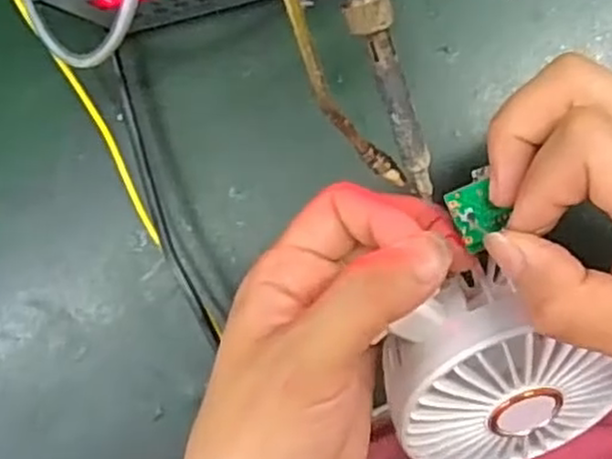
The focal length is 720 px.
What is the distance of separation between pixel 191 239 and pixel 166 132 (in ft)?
0.166

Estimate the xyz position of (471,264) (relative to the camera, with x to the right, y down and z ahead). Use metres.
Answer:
(0.053, 0.011, 0.225)

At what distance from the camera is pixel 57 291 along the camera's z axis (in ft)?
1.166

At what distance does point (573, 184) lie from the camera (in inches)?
7.14

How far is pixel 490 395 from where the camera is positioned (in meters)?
0.246

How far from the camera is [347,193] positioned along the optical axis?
0.240m

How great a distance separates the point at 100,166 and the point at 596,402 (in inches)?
9.31

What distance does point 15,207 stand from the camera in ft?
1.183

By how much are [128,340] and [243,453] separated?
0.149m

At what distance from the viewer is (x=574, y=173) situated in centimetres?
17.9

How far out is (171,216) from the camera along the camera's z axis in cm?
34.1

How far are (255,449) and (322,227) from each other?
6.9 cm

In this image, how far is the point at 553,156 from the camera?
0.182m

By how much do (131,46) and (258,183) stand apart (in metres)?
0.087

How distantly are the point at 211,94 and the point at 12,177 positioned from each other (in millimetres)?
104

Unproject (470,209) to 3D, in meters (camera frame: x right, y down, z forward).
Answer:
(0.051, -0.006, 0.219)

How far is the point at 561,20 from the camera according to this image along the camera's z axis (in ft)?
0.956

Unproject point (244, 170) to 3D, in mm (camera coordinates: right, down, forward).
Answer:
(-27, -28, 333)
